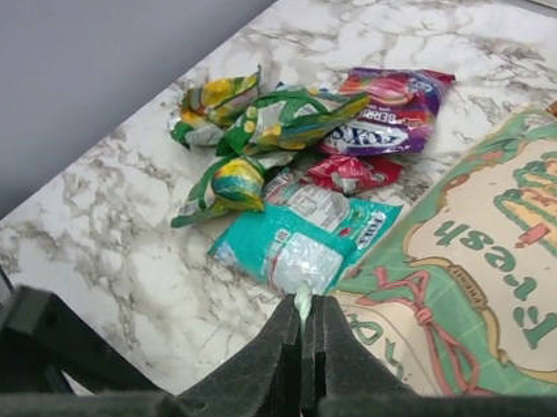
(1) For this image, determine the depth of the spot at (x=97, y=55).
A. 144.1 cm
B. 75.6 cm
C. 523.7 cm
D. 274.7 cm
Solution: B
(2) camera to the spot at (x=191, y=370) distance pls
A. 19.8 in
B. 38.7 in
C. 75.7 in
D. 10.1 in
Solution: A
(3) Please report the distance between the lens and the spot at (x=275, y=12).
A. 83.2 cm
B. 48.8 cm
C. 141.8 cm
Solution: A
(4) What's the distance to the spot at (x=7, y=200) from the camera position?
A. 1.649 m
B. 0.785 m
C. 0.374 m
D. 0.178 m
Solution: B
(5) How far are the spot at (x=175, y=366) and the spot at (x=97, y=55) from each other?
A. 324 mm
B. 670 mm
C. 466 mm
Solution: C
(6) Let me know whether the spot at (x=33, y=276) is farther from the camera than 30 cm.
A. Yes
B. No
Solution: A
